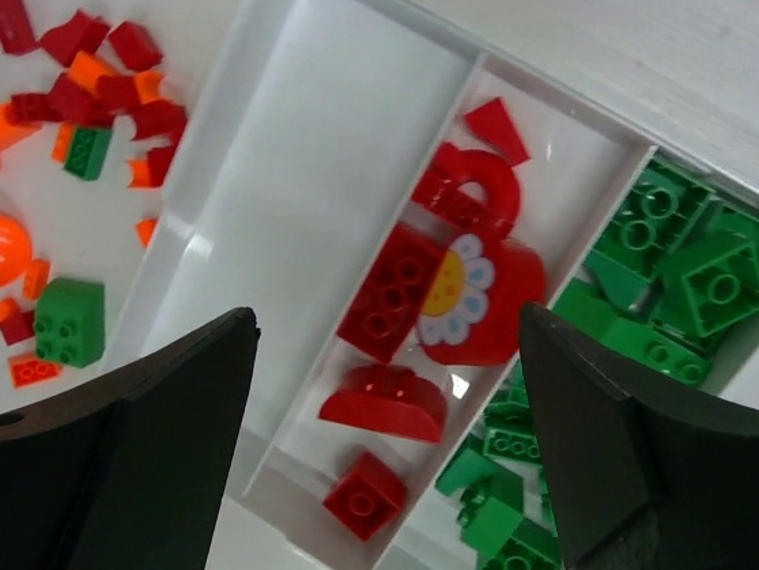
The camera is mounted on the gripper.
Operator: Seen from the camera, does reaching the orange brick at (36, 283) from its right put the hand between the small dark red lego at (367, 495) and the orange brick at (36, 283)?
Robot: yes
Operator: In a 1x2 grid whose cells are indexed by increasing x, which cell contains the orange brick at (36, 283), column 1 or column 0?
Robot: column 0
